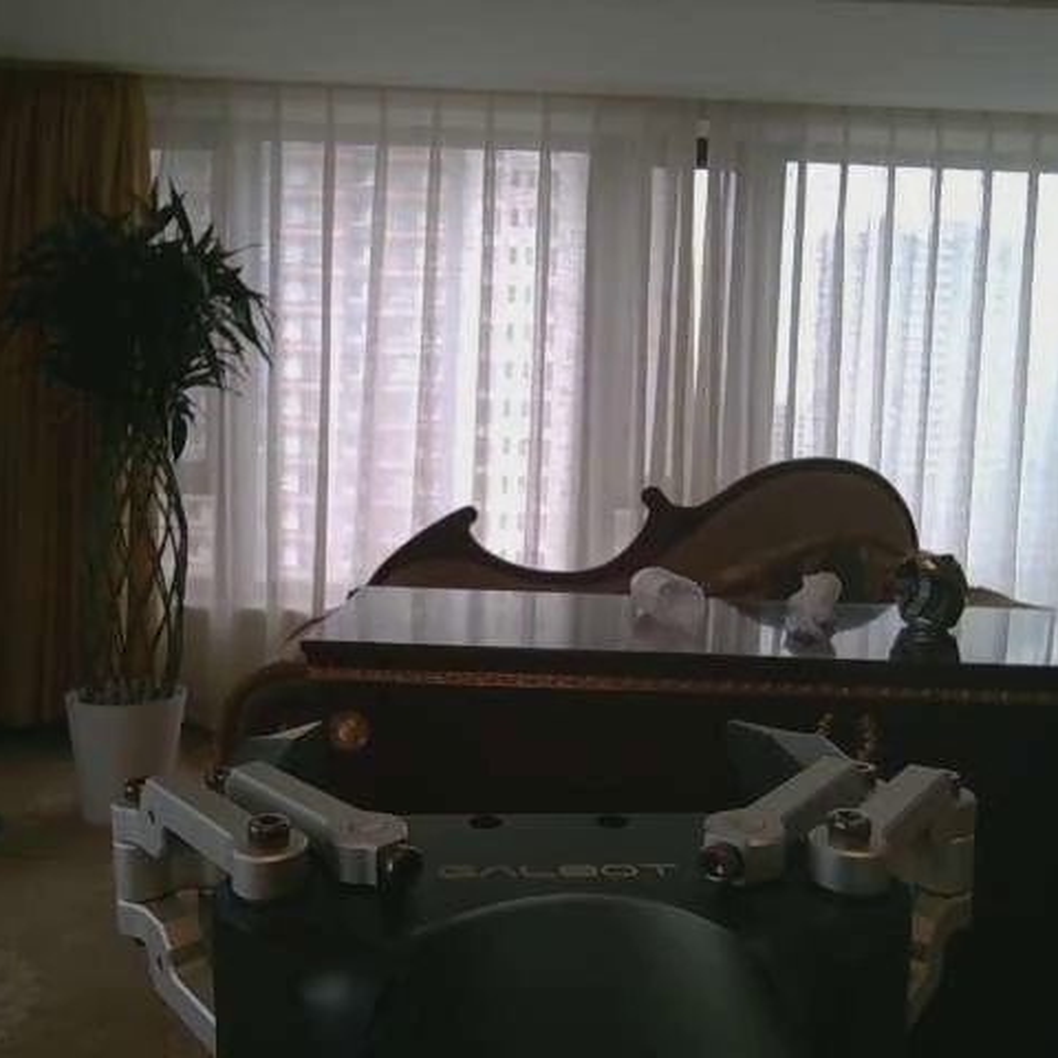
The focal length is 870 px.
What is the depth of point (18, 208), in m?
2.914
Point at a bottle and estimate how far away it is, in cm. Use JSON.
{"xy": [666, 594], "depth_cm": 106.5}
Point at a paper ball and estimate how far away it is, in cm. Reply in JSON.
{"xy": [812, 598], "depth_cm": 114.0}
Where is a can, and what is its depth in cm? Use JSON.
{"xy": [929, 589], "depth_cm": 111.7}
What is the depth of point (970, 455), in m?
3.180
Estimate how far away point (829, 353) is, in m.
3.169
